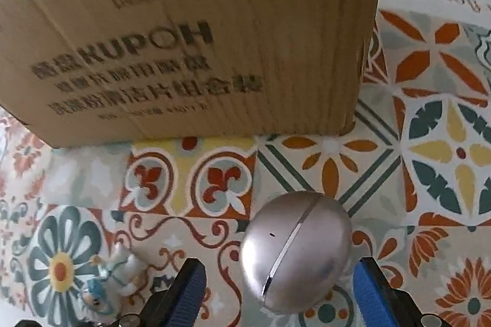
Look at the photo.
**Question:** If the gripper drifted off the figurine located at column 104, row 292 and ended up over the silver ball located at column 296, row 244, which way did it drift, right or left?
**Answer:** Right.

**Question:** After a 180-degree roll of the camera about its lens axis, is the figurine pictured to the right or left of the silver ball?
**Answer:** Right.

